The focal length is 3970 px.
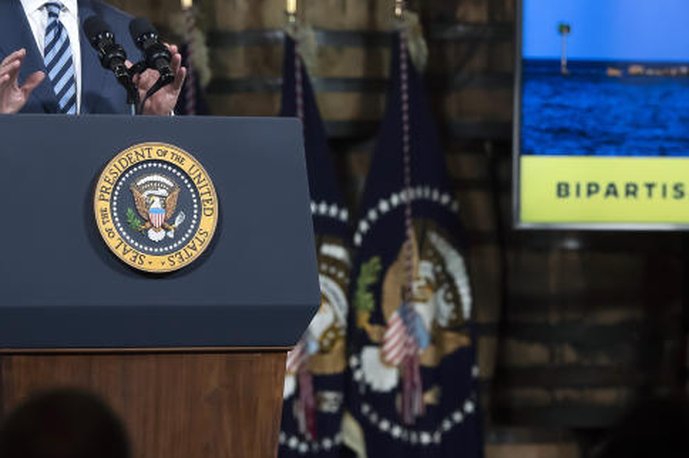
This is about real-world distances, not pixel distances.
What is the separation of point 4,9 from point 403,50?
173 inches

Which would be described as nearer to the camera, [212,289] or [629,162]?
[212,289]

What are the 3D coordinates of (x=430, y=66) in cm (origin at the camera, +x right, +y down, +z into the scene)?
(25, -47, 1139)

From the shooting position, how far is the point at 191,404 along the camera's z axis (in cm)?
581

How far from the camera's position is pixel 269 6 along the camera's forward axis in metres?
11.2

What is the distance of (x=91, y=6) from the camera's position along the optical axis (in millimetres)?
6807

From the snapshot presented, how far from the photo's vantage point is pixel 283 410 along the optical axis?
1073cm

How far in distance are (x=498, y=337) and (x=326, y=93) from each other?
3.41 feet

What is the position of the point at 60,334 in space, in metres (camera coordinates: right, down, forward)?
(-0.40, 0.15, 5.66)

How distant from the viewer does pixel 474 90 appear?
1132 centimetres

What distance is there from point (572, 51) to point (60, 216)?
4.88 m

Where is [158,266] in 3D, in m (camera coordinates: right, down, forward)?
(-0.27, 0.05, 5.73)

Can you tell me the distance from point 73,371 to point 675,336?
20.6 feet

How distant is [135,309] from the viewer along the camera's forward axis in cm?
570

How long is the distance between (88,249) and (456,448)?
17.4 ft

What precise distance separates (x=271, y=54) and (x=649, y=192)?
4.11 feet

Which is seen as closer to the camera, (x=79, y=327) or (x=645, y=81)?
(x=79, y=327)

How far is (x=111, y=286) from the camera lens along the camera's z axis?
5.70 meters

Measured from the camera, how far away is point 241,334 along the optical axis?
5837mm

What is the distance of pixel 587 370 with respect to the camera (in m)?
11.6

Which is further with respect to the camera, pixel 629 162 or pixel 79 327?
pixel 629 162
